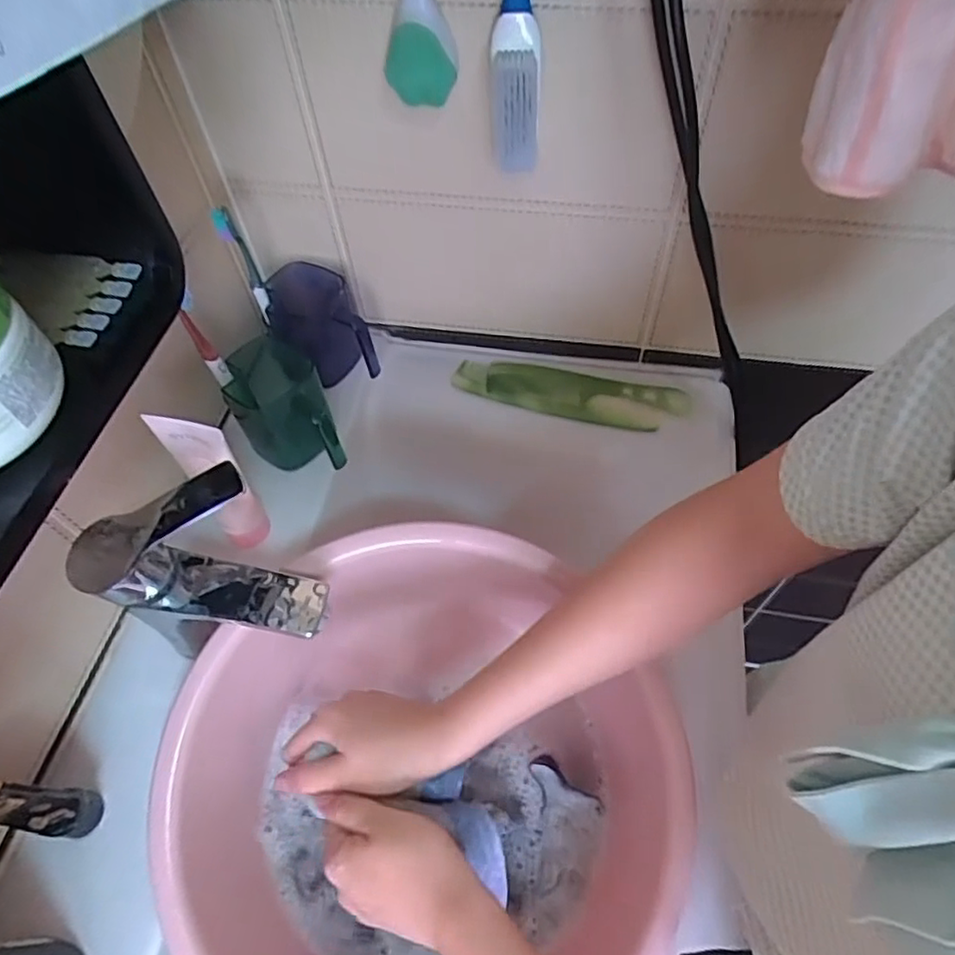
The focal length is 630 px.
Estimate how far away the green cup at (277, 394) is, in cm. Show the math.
Opposite edges: (266, 332), (335, 468)
Actual size ≈ 13.9 cm
Apparent size = √((335 - 266)² + (468 - 332)²) = 153 px
Depth = focal length · actual size / apparent size = 630 · 13.9 / 153 = 57.2 cm
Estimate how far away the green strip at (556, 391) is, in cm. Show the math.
Opposite edges: (452, 375), (686, 415)
Actual size ≈ 24.6 cm
Apparent size = √((686 - 452)² + (415 - 375)²) = 237 px
Depth = focal length · actual size / apparent size = 630 · 24.6 / 237 = 65.4 cm
